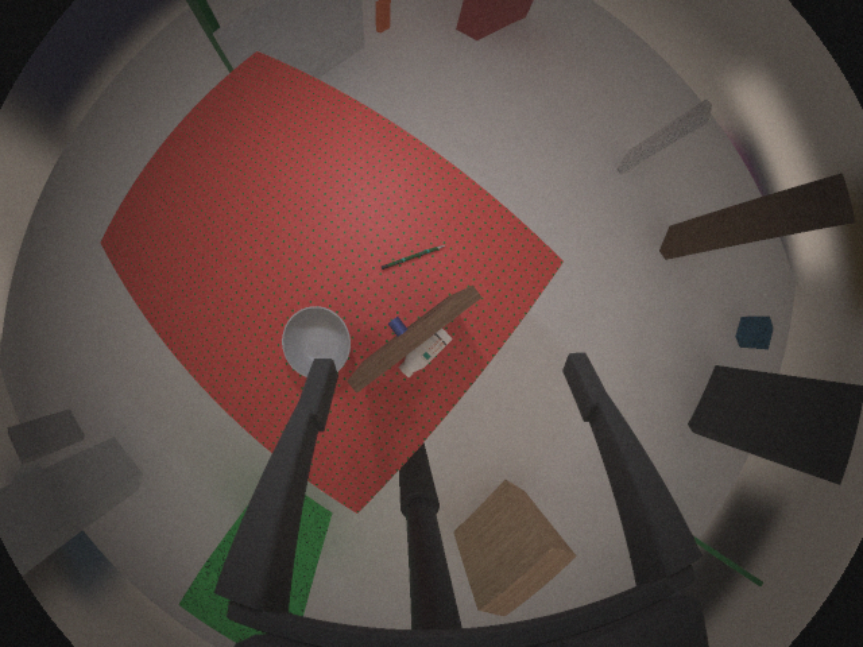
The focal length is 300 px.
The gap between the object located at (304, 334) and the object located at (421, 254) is 130 mm.
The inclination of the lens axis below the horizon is 83 degrees.
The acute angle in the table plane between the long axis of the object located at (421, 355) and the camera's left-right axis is 45 degrees.
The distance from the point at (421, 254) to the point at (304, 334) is 291 mm.
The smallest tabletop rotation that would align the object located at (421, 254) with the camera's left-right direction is 21 degrees.
